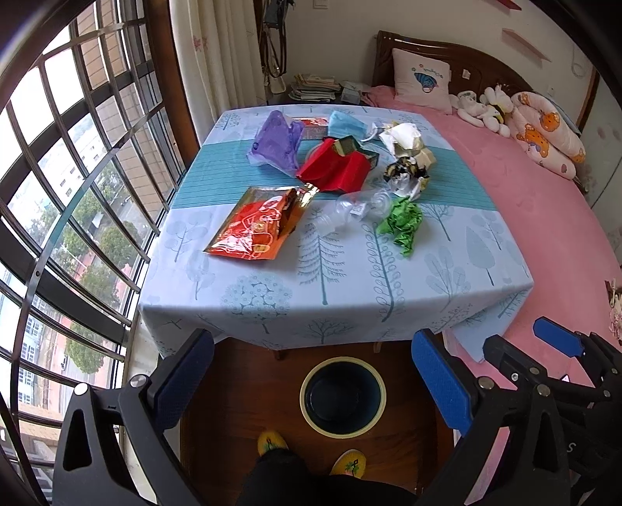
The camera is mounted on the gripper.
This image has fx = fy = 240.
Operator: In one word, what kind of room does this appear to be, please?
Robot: Bedroom
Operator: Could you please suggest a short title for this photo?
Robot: Crumpled wrappers awaiting tidying
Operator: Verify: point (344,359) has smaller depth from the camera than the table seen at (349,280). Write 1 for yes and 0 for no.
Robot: 0
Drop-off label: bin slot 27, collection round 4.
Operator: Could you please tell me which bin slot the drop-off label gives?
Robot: The label gives bin slot 27.
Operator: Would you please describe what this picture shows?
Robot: Two black gripper arms, one with blue pads, reach toward a cloth-covered table scattered with crumpled wrappers and bags, with a round bin on the floor below and a pink bed and barred window on either side.
